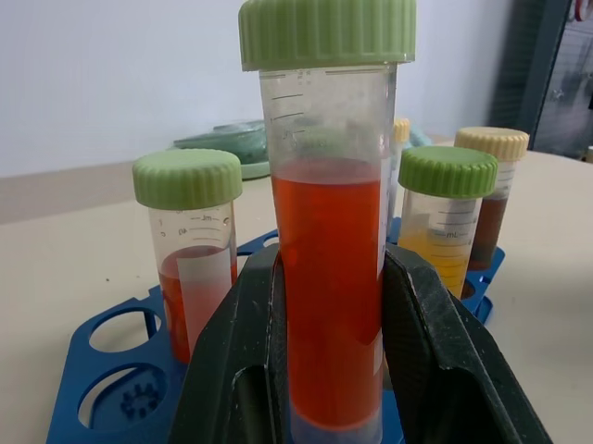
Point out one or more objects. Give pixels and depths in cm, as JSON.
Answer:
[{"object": "green cap", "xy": [328, 35], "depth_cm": 6.0}]

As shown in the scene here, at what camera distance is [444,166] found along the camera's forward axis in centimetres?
12.4

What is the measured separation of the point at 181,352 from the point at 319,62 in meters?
0.117

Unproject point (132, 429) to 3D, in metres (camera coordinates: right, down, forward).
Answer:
(-0.051, 0.063, 0.112)

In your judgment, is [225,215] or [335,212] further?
[225,215]

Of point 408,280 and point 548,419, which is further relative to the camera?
point 548,419

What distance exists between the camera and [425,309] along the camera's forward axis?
0.218 feet

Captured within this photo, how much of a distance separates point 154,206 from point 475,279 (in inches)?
6.49

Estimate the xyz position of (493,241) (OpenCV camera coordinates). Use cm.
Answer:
(10.8, 0.9, 20.0)

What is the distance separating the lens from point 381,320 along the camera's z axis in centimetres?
8.9

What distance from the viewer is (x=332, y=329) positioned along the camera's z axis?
0.084 meters

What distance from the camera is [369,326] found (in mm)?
86

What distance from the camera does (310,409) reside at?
0.313 ft

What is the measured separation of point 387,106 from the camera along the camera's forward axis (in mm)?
72

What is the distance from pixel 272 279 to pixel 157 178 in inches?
2.17

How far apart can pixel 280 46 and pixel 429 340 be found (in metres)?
0.056

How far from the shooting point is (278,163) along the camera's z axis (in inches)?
3.02

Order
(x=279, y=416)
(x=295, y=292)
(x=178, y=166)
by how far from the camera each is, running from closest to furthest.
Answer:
(x=279, y=416) → (x=295, y=292) → (x=178, y=166)
